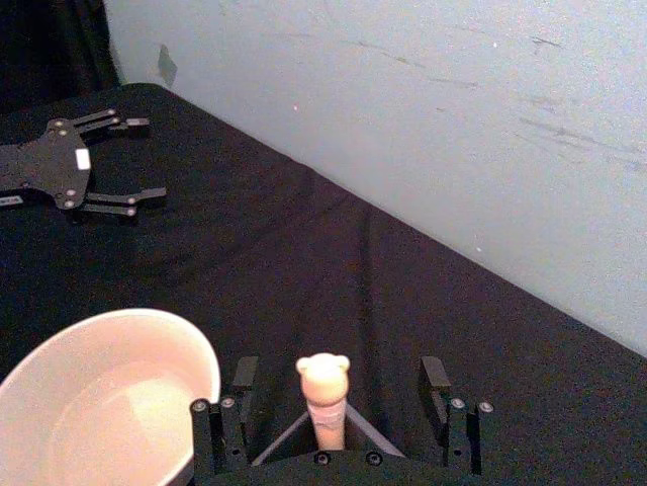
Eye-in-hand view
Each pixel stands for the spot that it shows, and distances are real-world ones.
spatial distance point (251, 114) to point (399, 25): 0.294 m.
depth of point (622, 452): 0.291 m.
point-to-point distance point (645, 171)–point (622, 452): 0.209 m.
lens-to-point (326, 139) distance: 0.521 m.
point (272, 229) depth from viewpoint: 0.461 m.
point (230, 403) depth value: 0.133 m.
